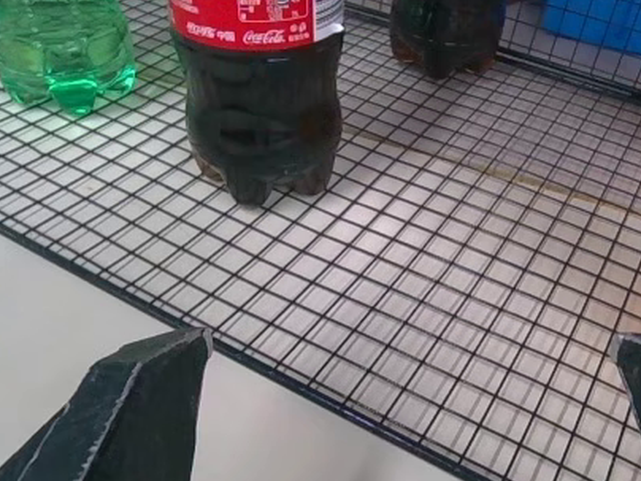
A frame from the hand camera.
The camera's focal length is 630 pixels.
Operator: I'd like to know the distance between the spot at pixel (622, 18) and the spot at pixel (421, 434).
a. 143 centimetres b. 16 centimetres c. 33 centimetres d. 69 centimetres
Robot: c
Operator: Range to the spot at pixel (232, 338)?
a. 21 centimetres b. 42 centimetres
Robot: a
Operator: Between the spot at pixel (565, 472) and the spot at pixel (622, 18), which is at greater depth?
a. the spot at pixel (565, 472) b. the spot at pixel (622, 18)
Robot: b
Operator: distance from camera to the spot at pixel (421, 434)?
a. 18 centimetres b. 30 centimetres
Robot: a
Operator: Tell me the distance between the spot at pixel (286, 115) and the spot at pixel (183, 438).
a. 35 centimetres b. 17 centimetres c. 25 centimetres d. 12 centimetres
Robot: b
